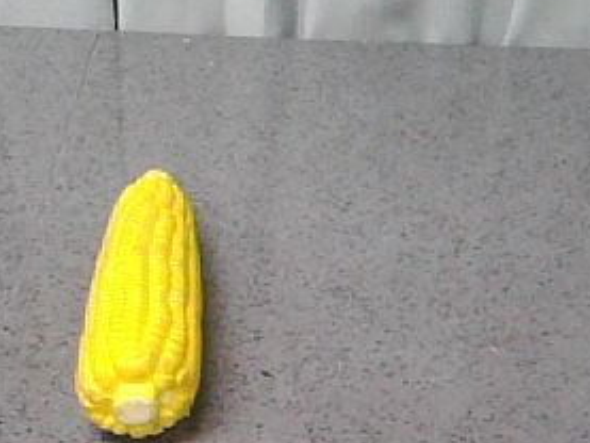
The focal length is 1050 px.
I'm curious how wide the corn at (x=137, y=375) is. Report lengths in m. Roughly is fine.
About 0.05 m.
